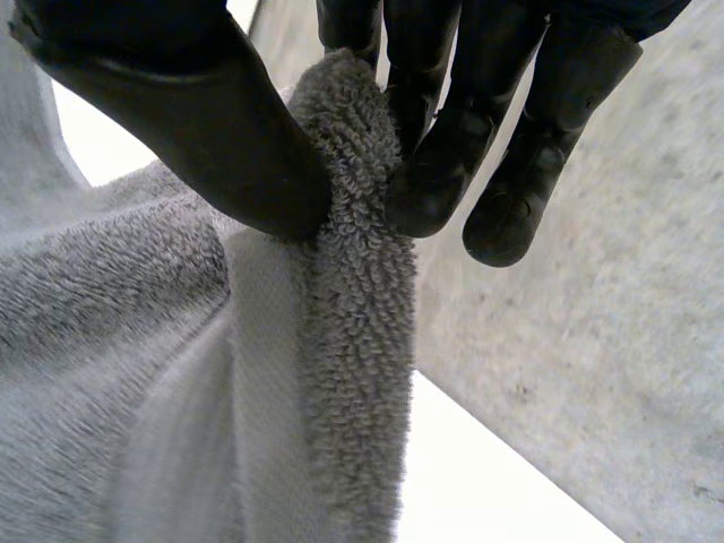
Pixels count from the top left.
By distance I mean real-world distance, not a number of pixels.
What's the straight distance from the spot at pixel (717, 100) over to the spot at pixel (507, 291)? About 303 mm.
What's the straight distance from the spot at pixel (615, 224) over to the spot at pixel (603, 277)? About 64 mm.
What's the straight distance from the spot at pixel (652, 430) over to the spot at pixel (669, 102)? About 367 mm.
What's the camera's distance to the spot at pixel (717, 100)? About 459 mm.
how far away is the spot at pixel (615, 224) from the camera in this shot About 518 mm.
